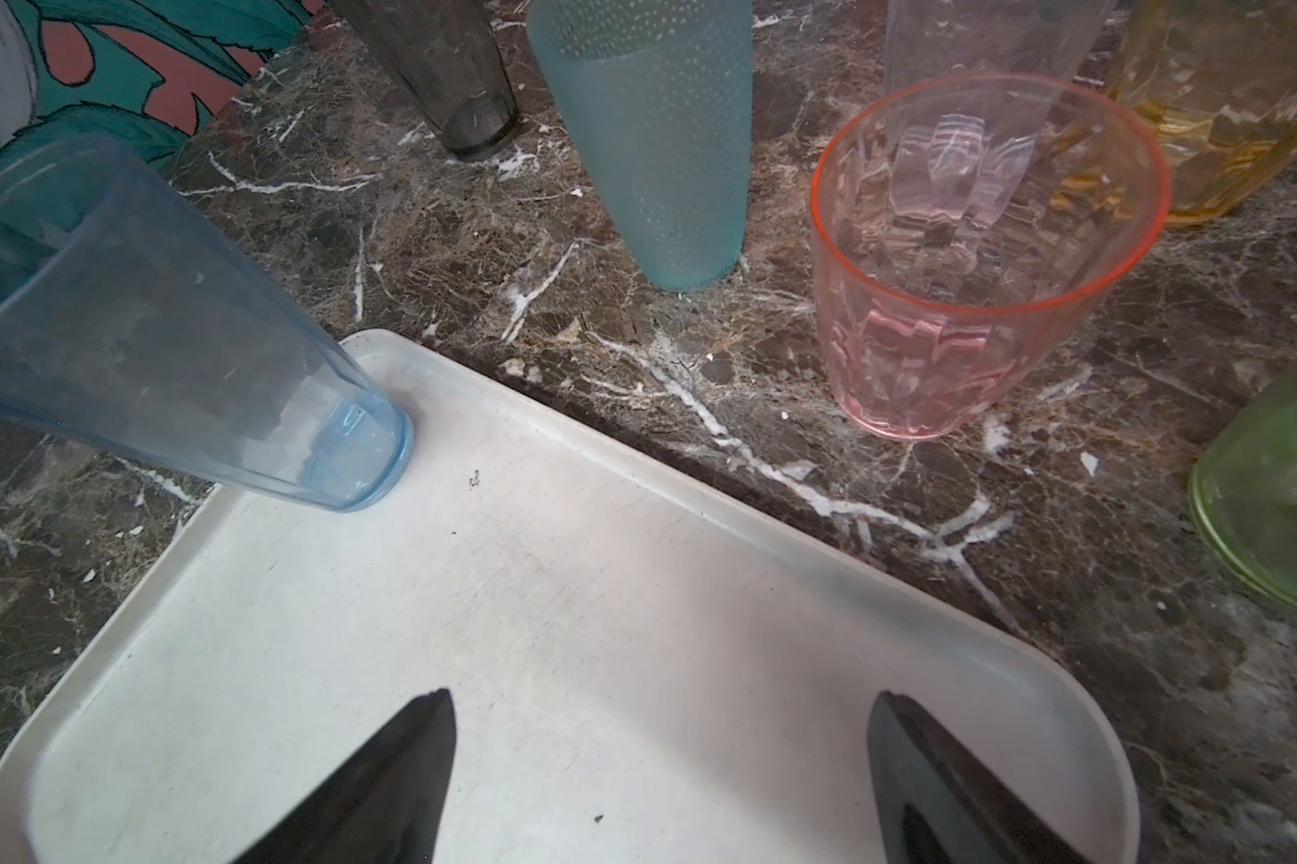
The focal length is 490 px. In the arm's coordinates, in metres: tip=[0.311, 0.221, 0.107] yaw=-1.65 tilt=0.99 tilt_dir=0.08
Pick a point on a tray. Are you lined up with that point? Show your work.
Tray: at (665, 652)
Where the gripper would land if it went straight down: (714, 725)
Offset right in the image ≈ -0.016 m
Offset up in the image ≈ 0.023 m
Image right, in the arm's axes = (cos(yaw), sin(yaw)) = (cos(-1.65), sin(-1.65)) = (-0.079, -0.997)
Image up, in the arm's axes = (-sin(yaw), cos(yaw)) = (0.997, -0.079)
Move = offset right · image right + offset up · image up = -0.016 · (-0.079, -0.997) + 0.023 · (0.997, -0.079) = (0.024, 0.014) m
Goal = tip + move = (0.311, 0.221) + (0.024, 0.014) = (0.335, 0.235) m
Distance to move = √(0.024² + 0.014²) = 0.028 m
Lined up (within 0.02 m)? 0.028 ≥ 0.02, so no
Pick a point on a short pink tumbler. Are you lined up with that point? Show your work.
Short pink tumbler: at (991, 202)
Where the gripper would land if it went straight down: (714, 725)
Offset right in the image ≈ 0.112 m
Offset up in the image ≈ 0.143 m
Image right, in the arm's axes = (cos(yaw), sin(yaw)) = (cos(-1.65), sin(-1.65)) = (-0.079, -0.997)
Image up, in the arm's axes = (-sin(yaw), cos(yaw)) = (0.997, -0.079)
Move = offset right · image right + offset up · image up = 0.112 · (-0.079, -0.997) + 0.143 · (0.997, -0.079) = (0.134, -0.123) m
Goal = tip + move = (0.311, 0.221) + (0.134, -0.123) = (0.445, 0.098) m
Distance to move = √(0.134² + (-0.123)²) = 0.182 m
Lined up (within 0.02 m)? 0.182 ≥ 0.02, so no
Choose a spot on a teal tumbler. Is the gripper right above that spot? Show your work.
Teal tumbler: at (641, 53)
Where the gripper would land if it went straight down: (714, 725)
Offset right in the image ≈ 0.006 m (measured parallel to the ground, though from here the point appears left of the landing spot)
Offset up in the image ≈ 0.169 m
Image right, in the arm's axes = (cos(yaw), sin(yaw)) = (cos(-1.65), sin(-1.65)) = (-0.079, -0.997)
Image up, in the arm's axes = (-sin(yaw), cos(yaw)) = (0.997, -0.079)
Move = offset right · image right + offset up · image up = 0.006 · (-0.079, -0.997) + 0.169 · (0.997, -0.079) = (0.168, -0.019) m
Goal = tip + move = (0.311, 0.221) + (0.168, -0.019) = (0.479, 0.202) m
Distance to move = √(0.168² + (-0.019)²) = 0.169 m
Lined up (within 0.02 m)? 0.169 ≥ 0.02, so no
